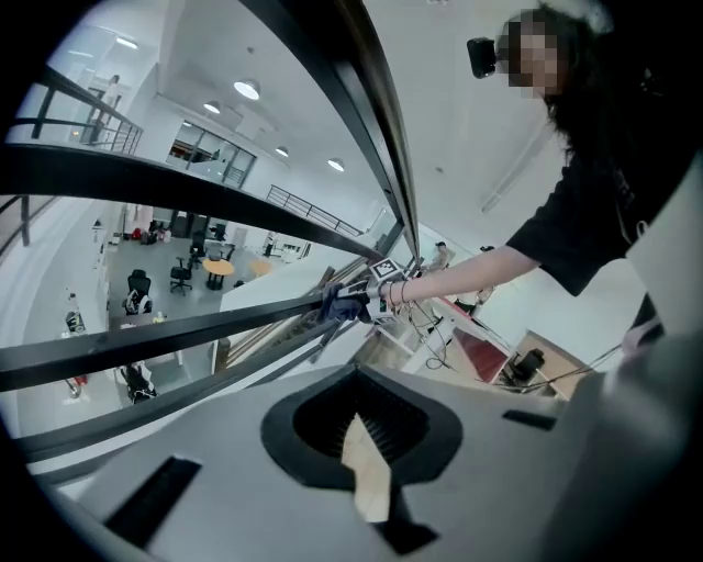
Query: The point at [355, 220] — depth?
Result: 6.01 m
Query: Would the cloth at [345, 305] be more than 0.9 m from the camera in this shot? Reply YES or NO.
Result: NO
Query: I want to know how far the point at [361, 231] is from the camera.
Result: 5.99 m
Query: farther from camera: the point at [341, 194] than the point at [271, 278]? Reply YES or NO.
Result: YES
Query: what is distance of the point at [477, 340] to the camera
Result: 1.02 m
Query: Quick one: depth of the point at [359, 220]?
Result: 5.96 m
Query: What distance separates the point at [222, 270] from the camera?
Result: 4.42 m
